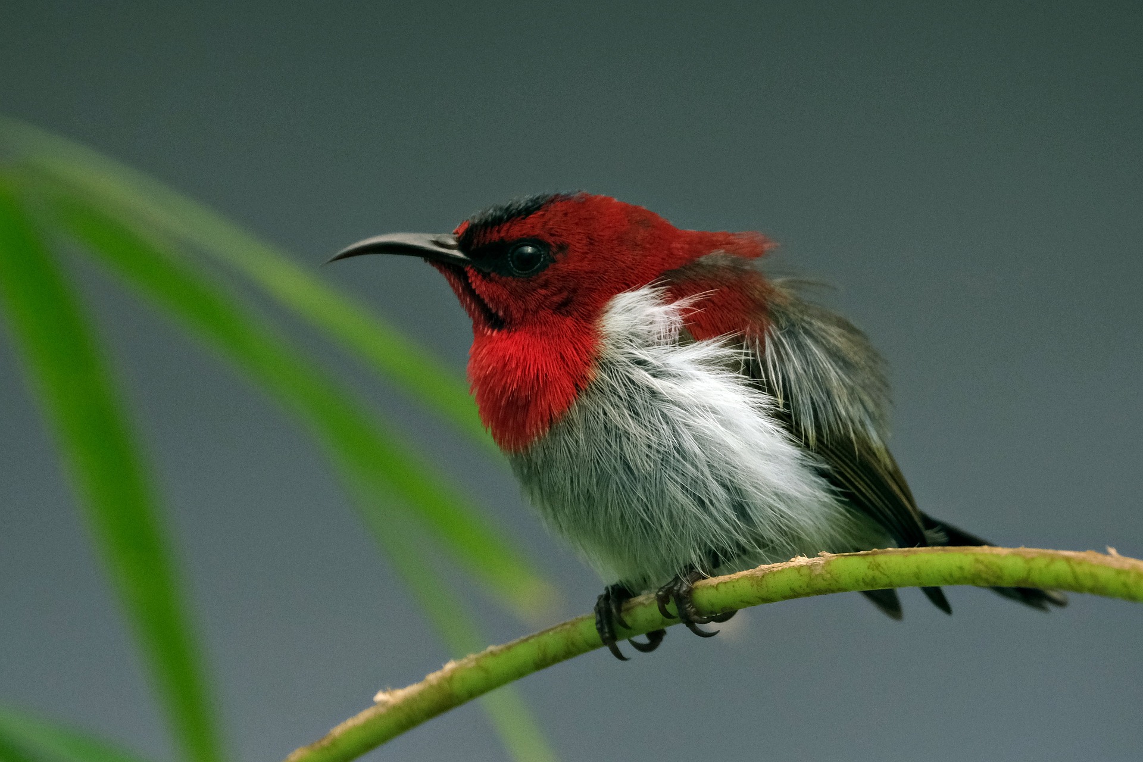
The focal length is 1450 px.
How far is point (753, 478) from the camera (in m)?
0.155
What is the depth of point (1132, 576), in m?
0.095
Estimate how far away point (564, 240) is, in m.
0.158
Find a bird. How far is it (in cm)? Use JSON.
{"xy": [673, 403], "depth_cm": 15.4}
